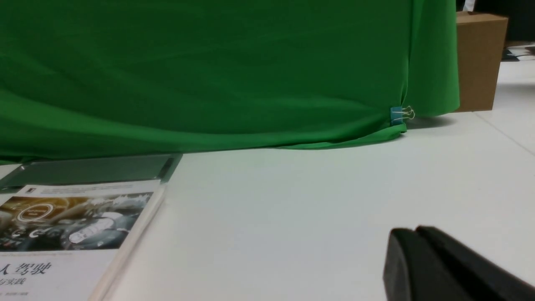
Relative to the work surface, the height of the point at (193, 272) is 0 centimetres.
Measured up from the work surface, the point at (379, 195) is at 0 centimetres.
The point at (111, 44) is 19 centimetres above the work surface.
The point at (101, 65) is 15 centimetres above the work surface.
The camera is 26 centimetres above the work surface.
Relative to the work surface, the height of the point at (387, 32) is 17 centimetres.
